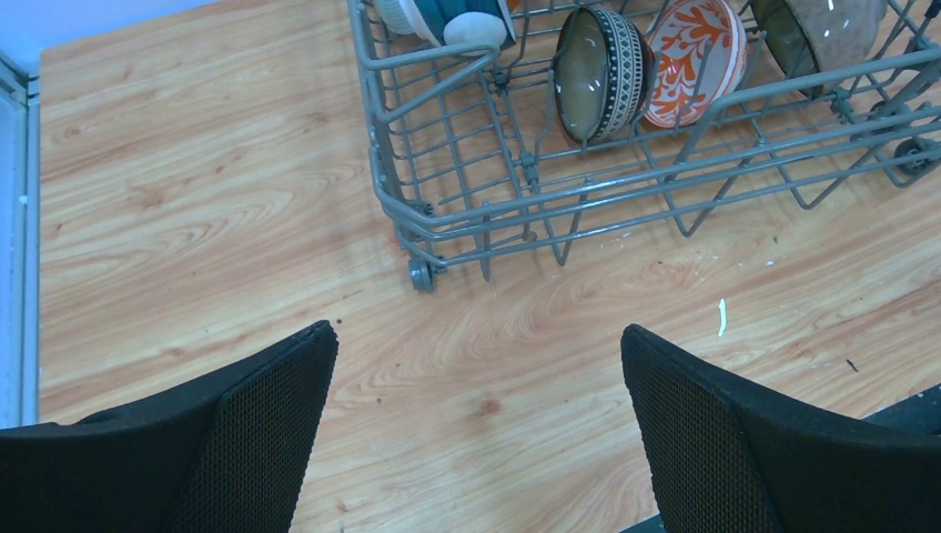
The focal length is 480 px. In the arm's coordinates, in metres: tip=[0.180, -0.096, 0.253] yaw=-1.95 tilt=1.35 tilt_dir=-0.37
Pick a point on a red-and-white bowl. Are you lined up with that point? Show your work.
Red-and-white bowl: pixel (697, 27)
Spot straight below the gripper: (492, 440)
Error right in the image: about 0.185 m
Error up in the image: about 0.346 m
Image right, in the arm's axes = (cos(yaw), sin(yaw)) = (cos(-1.95), sin(-1.95)) = (-0.370, -0.929)
Image up, in the arm's axes = (-sin(yaw), cos(yaw)) = (0.929, -0.370)
Move = error right * image right + error up * image up = 0.185 * (-0.370, -0.929) + 0.346 * (0.929, -0.370) = (0.253, -0.300) m
New position = tip + move = (0.180, -0.096) + (0.253, -0.300) = (0.433, -0.396) m
Length of the move = sqrt(0.253^2 + (-0.300)^2) = 0.392 m
Lined up (within 0.02 m)? 0.392 >= 0.02, so no
